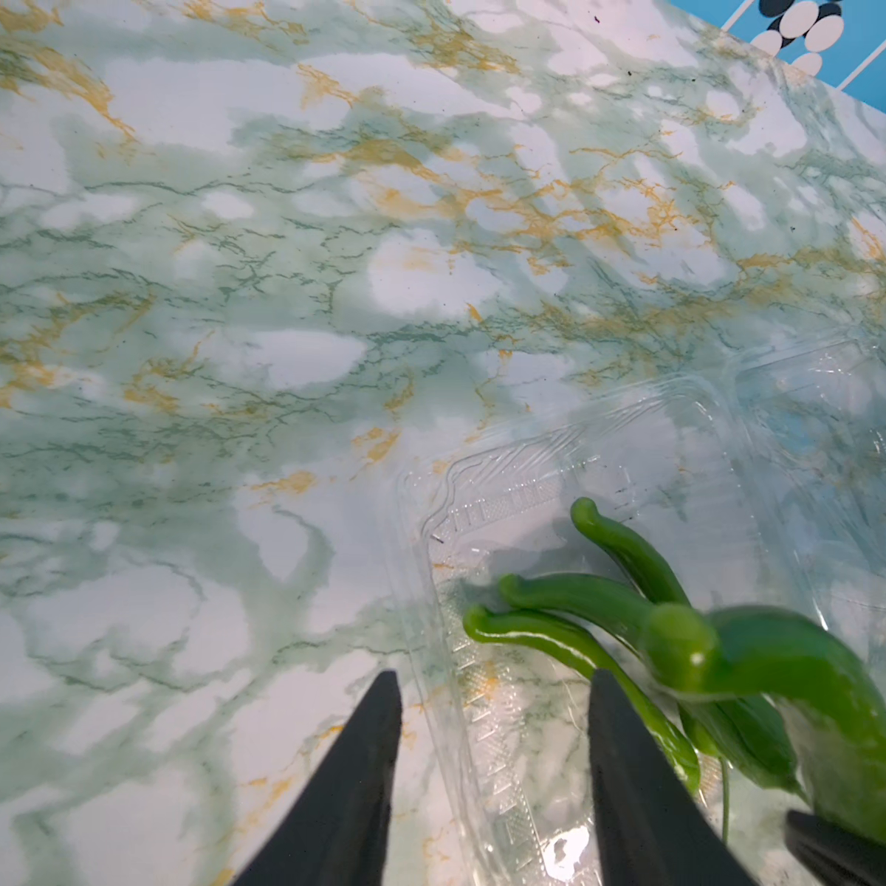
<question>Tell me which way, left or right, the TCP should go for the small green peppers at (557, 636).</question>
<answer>Right.</answer>
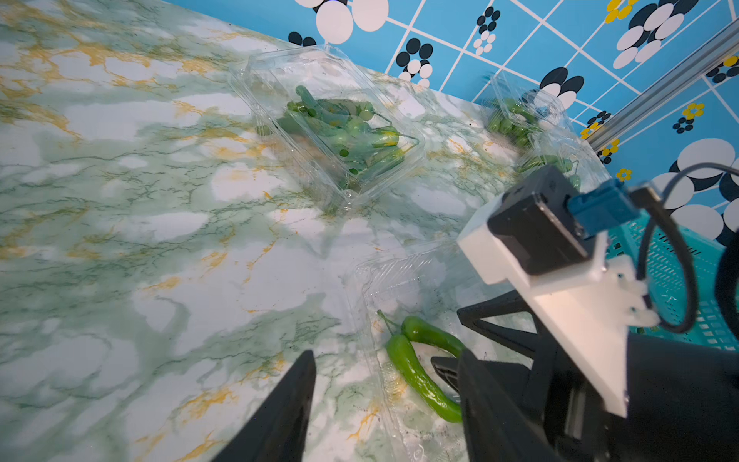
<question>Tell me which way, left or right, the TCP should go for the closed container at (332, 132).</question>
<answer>Left.</answer>
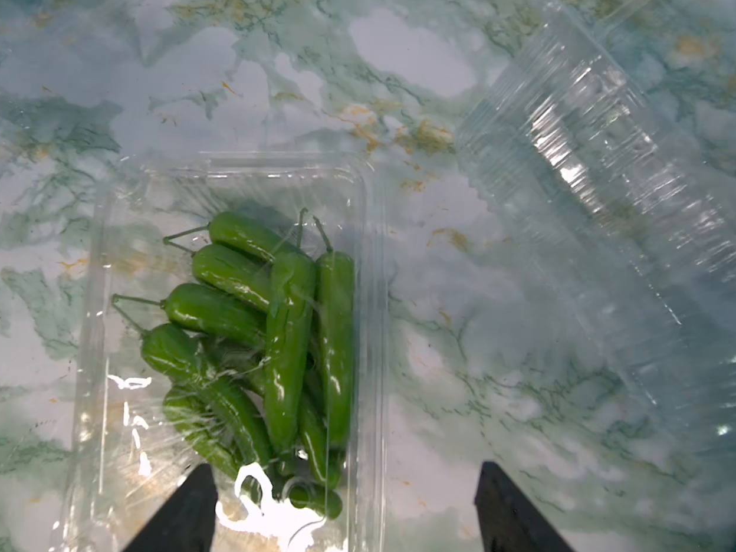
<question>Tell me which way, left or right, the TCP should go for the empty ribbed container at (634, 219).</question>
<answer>Right.</answer>
